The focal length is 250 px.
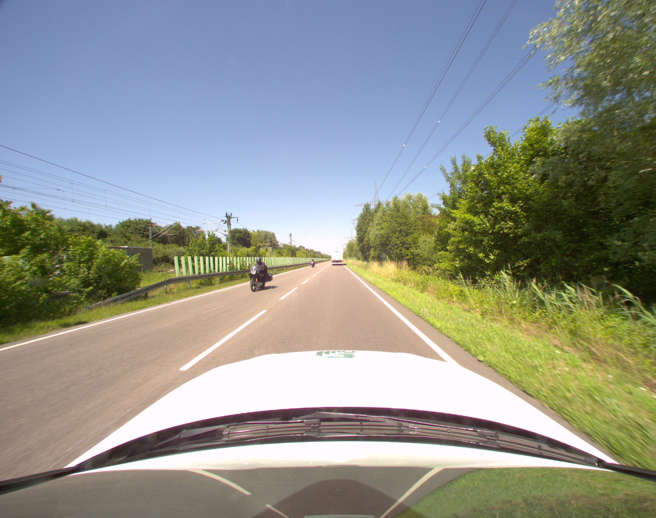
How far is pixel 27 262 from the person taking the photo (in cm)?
767

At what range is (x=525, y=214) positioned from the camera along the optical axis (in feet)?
27.5

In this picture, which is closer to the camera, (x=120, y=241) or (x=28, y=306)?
(x=28, y=306)

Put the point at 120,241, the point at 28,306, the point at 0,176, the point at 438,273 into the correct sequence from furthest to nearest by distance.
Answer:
the point at 120,241, the point at 438,273, the point at 0,176, the point at 28,306

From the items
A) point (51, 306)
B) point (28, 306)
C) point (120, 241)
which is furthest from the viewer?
point (120, 241)

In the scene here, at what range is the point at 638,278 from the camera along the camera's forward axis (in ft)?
21.9

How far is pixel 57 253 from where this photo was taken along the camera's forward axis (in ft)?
34.2

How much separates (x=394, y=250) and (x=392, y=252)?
4.55 metres

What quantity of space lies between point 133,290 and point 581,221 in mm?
17132

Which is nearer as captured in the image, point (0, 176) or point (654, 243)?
point (654, 243)

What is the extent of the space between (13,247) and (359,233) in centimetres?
4022

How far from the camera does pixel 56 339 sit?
499 centimetres

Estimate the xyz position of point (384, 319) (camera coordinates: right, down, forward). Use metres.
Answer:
(1.31, 1.54, 6.21)

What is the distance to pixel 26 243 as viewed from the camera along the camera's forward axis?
8.76 m

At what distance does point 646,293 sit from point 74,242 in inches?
853

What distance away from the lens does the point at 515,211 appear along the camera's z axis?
27.6 feet

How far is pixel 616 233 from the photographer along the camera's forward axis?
22.2 feet

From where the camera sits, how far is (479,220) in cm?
989

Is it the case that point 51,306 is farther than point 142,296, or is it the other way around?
point 142,296

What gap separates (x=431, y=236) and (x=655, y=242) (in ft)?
52.9

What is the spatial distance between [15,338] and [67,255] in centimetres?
568

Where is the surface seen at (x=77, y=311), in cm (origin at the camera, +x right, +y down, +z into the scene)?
(-872, 183, 838)

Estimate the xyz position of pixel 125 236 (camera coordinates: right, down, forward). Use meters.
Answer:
(-39.95, -4.05, 47.35)
